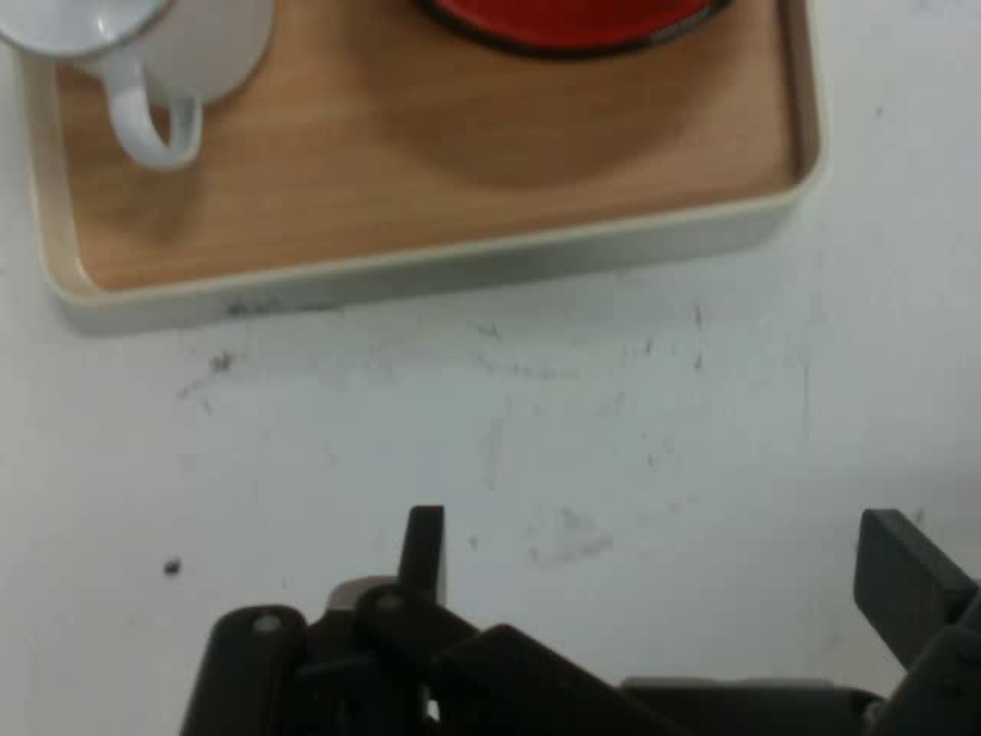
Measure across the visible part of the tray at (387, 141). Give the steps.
True span ≈ 30.4 cm
Edge pixels: (34, 169), (816, 82)
Apparent span = √((816 - 34)² + (169 - 82)²) = 787 px
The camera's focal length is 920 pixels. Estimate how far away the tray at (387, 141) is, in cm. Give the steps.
Depth = focal length × true span / apparent span = 920 × 30.4 / 787 = 35.5 cm
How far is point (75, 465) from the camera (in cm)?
38.7
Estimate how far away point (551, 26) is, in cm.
33.4
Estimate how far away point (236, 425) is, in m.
0.377
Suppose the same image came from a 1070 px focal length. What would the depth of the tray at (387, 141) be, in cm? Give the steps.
Depth = focal length × true span / apparent span = 1070 × 30.4 / 787 = 41.3 cm
